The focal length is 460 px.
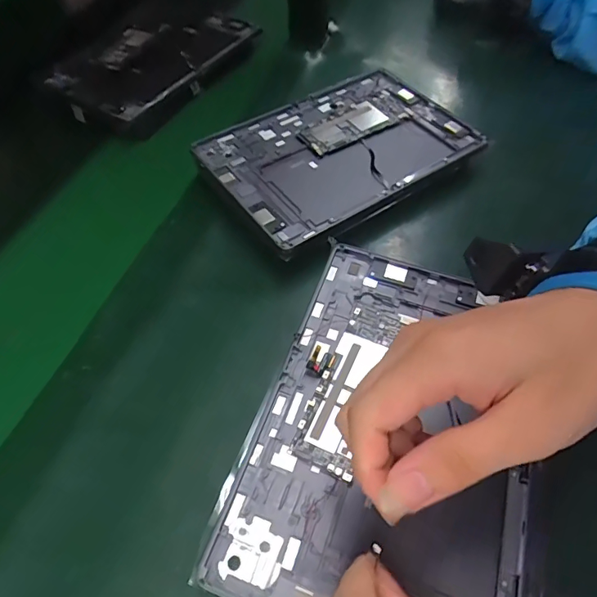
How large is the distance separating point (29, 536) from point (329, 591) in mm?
188

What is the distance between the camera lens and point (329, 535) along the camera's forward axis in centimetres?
26.5

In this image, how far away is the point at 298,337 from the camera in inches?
13.05

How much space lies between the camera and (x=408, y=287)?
1.192 feet

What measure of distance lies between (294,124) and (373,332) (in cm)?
24.1

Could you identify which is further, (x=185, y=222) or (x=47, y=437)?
(x=185, y=222)

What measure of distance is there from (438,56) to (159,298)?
1.411 ft

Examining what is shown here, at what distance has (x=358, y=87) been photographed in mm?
484

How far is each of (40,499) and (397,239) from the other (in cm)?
33.5

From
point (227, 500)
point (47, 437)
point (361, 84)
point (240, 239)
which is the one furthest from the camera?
point (361, 84)

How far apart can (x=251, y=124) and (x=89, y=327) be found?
0.248 m

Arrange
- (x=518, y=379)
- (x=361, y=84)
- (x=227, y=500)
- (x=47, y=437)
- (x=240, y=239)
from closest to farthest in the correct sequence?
(x=518, y=379)
(x=227, y=500)
(x=47, y=437)
(x=240, y=239)
(x=361, y=84)

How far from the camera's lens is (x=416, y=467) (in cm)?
18.5

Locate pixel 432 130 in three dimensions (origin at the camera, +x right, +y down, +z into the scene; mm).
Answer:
(130, -163, 450)

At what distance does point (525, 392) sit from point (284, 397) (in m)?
0.168

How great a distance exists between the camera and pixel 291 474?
0.928 feet

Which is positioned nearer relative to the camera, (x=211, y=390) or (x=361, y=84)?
(x=211, y=390)

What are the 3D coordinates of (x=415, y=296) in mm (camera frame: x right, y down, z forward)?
(90, -2, 359)

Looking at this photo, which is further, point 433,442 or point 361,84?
point 361,84

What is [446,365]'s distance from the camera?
0.187 m

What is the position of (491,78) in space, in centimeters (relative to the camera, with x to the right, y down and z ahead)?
(22.4, -25.5, 53.9)

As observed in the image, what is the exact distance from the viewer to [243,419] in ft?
1.114

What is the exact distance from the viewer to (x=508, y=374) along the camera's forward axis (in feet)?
0.597
